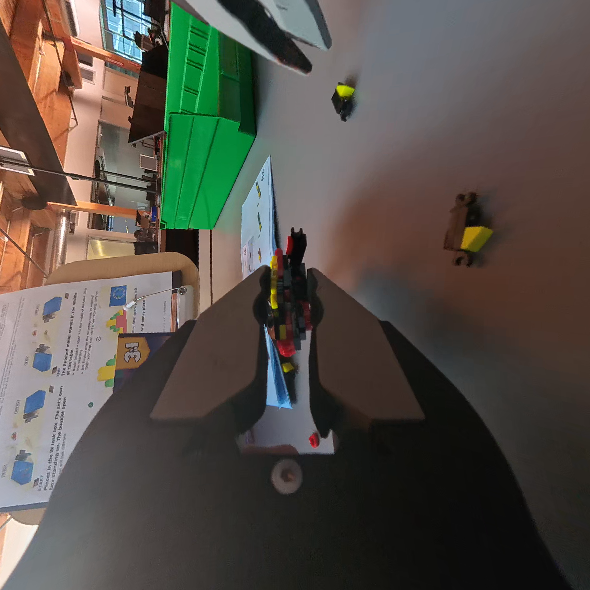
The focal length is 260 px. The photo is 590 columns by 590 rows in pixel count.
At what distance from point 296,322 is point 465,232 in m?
0.080

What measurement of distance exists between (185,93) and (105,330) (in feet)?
1.381

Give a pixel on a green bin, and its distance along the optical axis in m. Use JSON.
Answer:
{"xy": [201, 144], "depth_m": 0.325}

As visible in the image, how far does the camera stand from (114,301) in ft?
1.257

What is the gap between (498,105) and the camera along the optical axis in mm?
98

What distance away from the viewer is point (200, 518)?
0.044m

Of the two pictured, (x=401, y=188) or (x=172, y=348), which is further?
(x=401, y=188)

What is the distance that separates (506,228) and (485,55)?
6.9cm

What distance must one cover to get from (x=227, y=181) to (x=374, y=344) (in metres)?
0.398

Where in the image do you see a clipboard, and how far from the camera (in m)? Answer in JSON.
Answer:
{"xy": [46, 387], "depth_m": 0.345}

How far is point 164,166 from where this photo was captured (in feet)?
1.143

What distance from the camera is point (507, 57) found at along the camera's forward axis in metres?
0.096

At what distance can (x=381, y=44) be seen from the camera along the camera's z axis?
0.490 ft

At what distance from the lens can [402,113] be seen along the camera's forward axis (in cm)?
13.5

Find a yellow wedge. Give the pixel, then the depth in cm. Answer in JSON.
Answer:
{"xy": [465, 232], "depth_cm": 9.8}

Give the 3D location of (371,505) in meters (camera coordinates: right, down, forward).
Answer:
(0.013, 0.037, 0.047)

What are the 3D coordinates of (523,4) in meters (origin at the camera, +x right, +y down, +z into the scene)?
(0.079, -0.101, 0.092)

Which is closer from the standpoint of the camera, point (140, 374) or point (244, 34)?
point (140, 374)

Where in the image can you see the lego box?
(137, 356)

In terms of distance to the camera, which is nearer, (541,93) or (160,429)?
(160,429)

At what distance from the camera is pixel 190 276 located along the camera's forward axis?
15.64 inches
